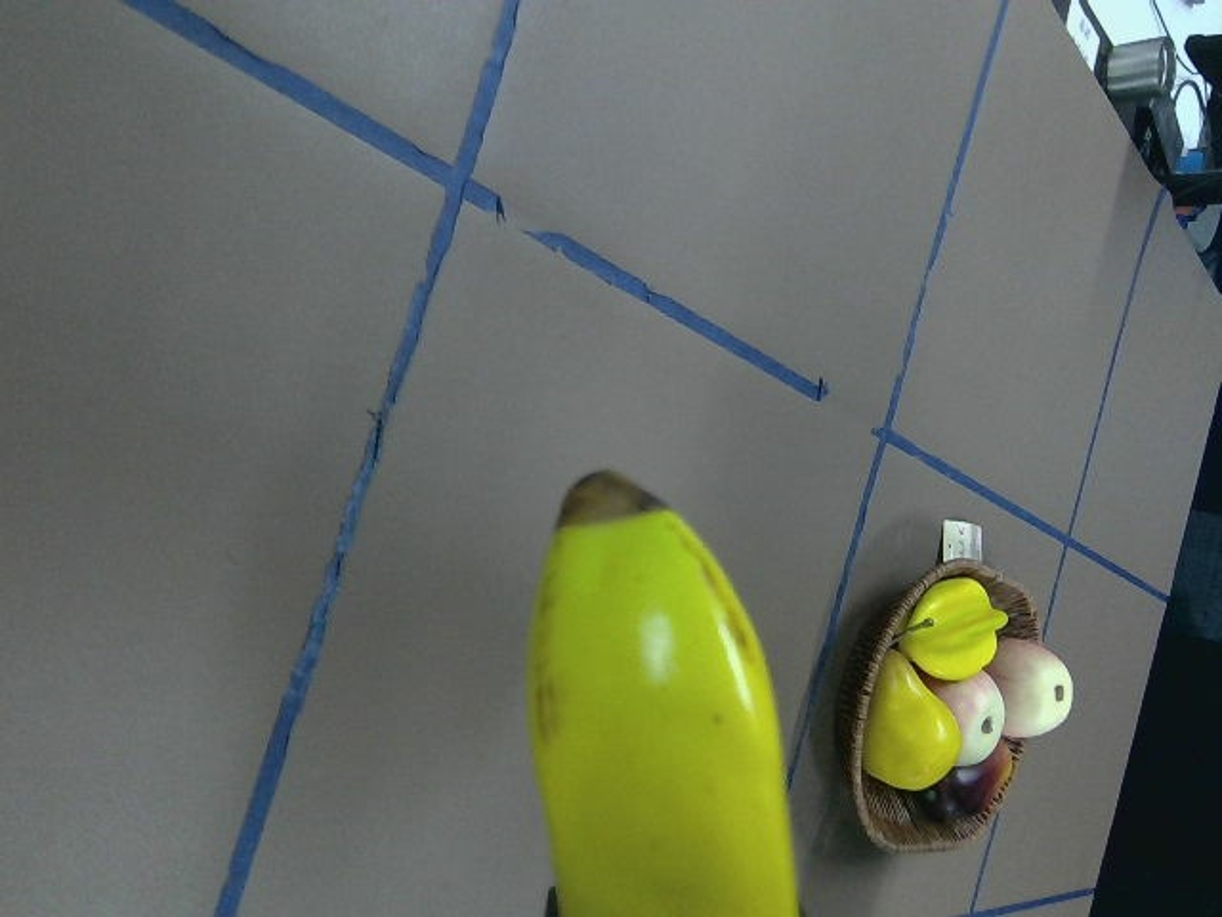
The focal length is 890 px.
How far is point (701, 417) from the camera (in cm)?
52.3
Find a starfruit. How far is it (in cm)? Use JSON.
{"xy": [951, 629], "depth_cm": 65.3}
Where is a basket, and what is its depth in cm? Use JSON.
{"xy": [888, 812], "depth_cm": 69.5}
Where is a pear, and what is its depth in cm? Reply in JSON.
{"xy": [913, 744], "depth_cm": 61.5}
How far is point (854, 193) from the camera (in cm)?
59.2
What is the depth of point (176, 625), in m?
0.341
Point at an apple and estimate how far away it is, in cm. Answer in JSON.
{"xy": [1033, 679], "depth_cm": 75.1}
